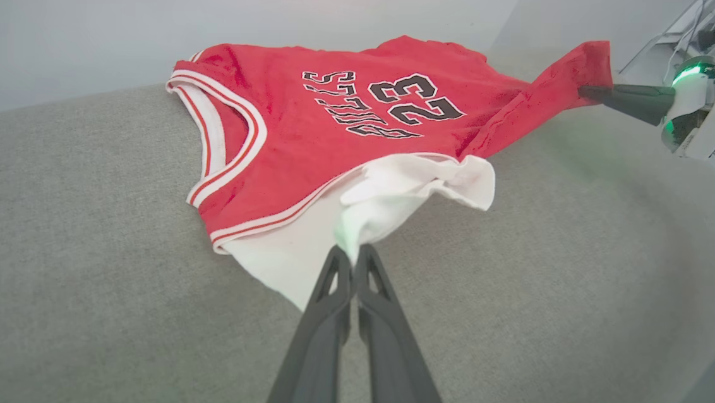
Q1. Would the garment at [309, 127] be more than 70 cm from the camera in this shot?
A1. No

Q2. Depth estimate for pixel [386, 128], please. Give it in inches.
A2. I'd estimate 13.1 in.

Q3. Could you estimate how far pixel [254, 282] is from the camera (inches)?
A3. It's about 8.5 in away.

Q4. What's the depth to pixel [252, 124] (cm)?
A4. The camera is 29.2 cm from pixel [252, 124].

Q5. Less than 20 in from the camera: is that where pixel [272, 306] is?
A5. Yes

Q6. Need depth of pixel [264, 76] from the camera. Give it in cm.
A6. Around 35.0 cm.

